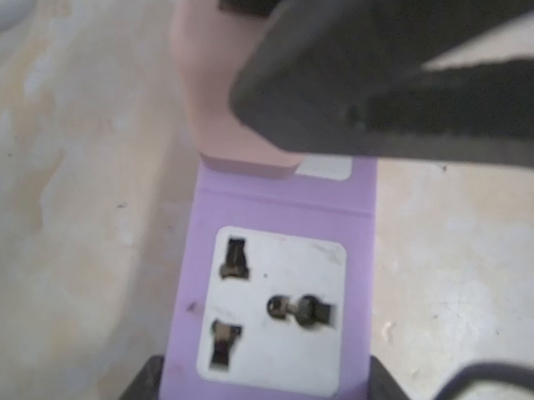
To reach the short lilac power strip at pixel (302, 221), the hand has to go right.
